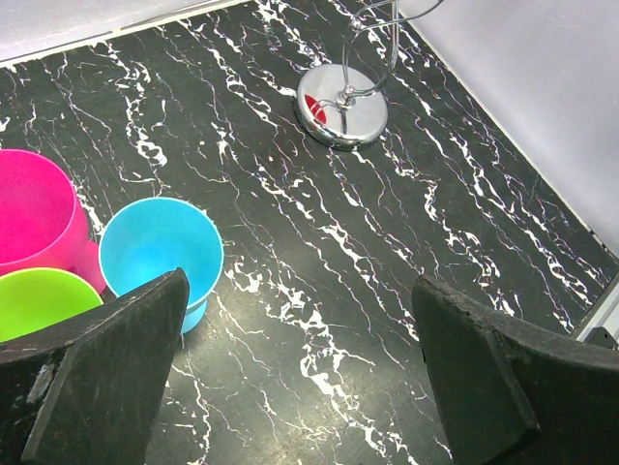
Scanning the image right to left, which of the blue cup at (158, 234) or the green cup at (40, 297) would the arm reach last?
the green cup
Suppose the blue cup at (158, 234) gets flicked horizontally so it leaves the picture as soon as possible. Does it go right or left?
left
